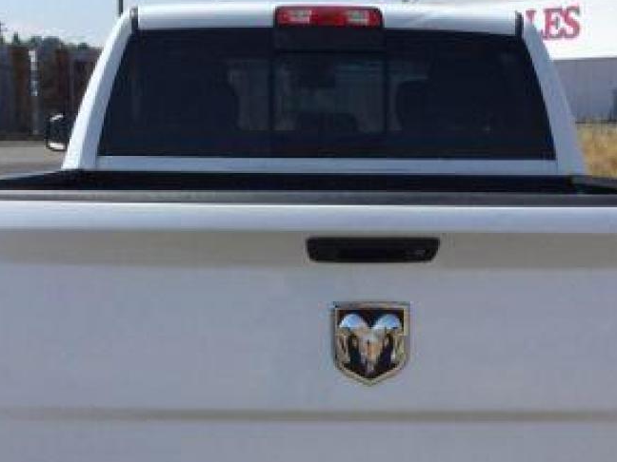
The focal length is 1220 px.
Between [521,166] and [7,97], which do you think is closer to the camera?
[521,166]

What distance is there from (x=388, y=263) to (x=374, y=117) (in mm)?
2222

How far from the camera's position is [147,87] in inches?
182

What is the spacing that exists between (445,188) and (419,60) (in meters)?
0.59

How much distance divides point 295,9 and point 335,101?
373 millimetres

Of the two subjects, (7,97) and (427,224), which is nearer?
(427,224)

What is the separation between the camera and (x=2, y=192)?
2.61 metres

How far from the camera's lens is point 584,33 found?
53333mm

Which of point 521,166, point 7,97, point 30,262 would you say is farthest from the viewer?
point 7,97

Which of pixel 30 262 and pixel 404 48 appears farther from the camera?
pixel 404 48

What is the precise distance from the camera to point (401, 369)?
2.54 metres

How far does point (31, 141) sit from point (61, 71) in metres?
4.70

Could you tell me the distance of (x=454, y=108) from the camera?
15.4ft

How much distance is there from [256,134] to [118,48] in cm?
60

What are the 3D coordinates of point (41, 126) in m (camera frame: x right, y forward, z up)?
(-8.51, 39.34, 3.30)

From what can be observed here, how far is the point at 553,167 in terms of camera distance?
15.0ft

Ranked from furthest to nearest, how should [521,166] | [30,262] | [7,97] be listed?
1. [7,97]
2. [521,166]
3. [30,262]

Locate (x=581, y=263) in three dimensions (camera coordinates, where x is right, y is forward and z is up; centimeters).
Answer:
(57, 255, -7)

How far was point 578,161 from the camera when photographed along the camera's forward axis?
15.0ft

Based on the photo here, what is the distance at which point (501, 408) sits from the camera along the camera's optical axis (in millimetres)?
2562

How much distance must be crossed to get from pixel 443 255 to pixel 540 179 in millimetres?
2098

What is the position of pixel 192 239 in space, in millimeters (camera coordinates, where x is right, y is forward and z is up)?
(-236, 2502, -17)

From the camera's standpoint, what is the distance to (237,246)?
2515 millimetres
